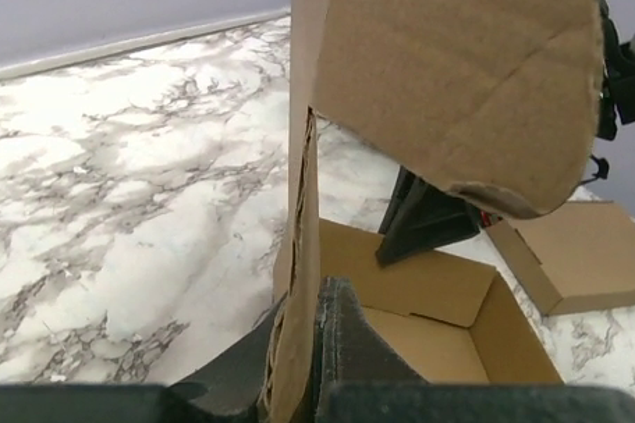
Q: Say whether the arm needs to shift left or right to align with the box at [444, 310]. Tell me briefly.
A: The box at [444, 310] lies to the gripper's right.
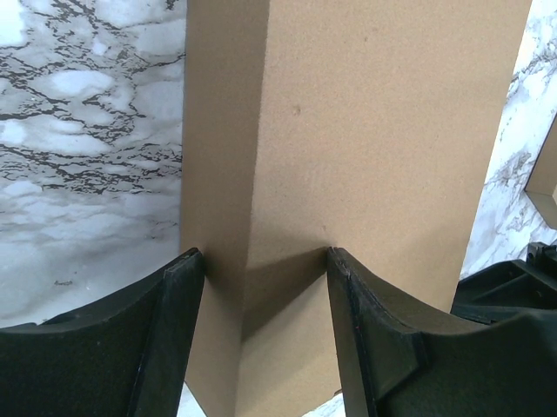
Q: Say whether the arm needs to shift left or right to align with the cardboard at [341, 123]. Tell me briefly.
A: The cardboard at [341, 123] lies to the gripper's right.
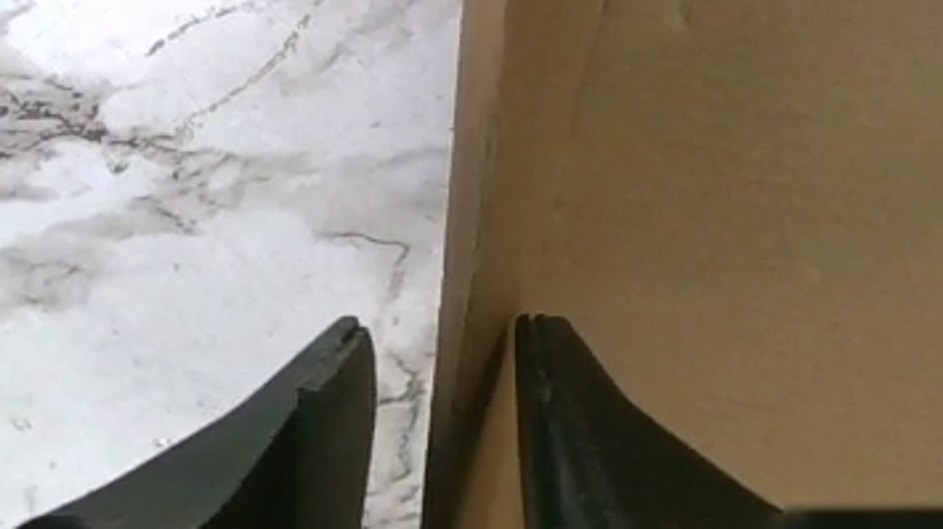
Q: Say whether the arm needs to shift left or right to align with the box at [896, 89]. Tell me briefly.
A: The box at [896, 89] lies to the gripper's right.
